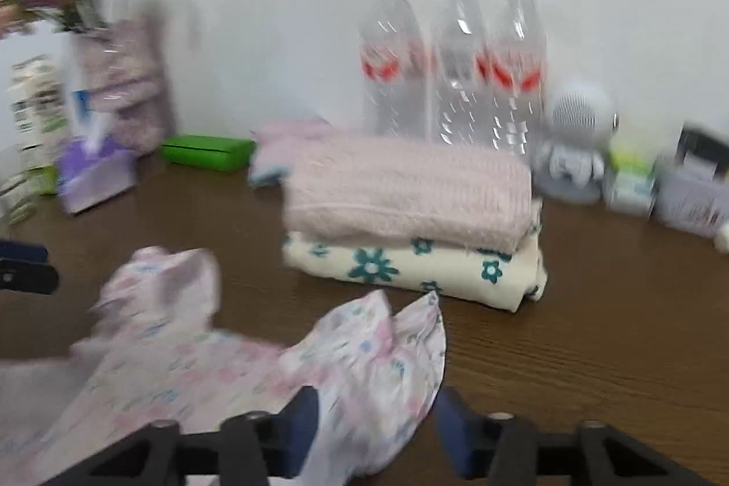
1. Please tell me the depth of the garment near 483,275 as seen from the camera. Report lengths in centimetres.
28.0 cm, roughly.
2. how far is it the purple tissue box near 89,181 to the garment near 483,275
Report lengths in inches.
The distance is about 19.8 in.
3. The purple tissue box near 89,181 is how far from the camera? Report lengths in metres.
Roughly 0.458 m from the viewpoint.
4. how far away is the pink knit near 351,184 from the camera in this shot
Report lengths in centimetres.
About 27.9 cm from the camera.
